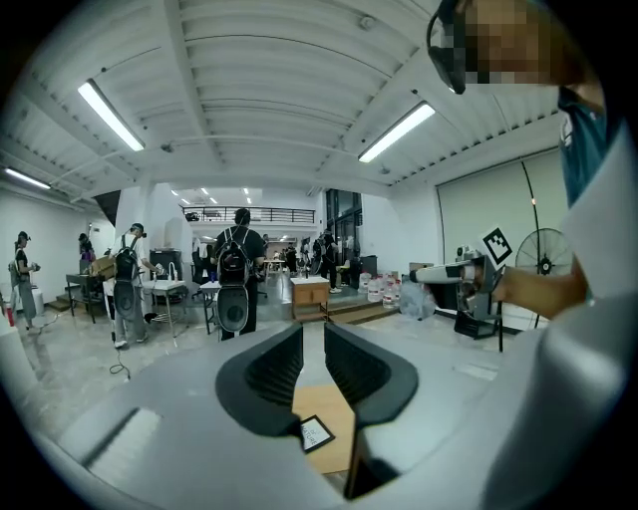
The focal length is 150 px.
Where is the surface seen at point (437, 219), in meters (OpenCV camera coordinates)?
(2.448, -0.654, 2.490)

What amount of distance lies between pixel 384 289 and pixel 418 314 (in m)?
0.855

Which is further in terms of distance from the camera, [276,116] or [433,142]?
[433,142]

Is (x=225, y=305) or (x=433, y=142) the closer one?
(x=225, y=305)

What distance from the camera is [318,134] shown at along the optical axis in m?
1.814

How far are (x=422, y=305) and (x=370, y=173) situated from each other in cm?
283.6

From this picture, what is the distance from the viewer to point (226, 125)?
1.418 metres

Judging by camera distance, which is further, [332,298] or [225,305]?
[332,298]

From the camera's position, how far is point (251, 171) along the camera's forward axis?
2417 millimetres

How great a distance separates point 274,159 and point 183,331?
10.905ft

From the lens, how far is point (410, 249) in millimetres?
3113

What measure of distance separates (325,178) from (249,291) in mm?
2549

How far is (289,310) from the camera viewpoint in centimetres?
272.2

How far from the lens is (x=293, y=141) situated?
1.759 m

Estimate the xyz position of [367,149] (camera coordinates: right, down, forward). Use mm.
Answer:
(686, -1347, 1687)

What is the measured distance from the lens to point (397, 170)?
271.3 centimetres

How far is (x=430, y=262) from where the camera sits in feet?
8.672

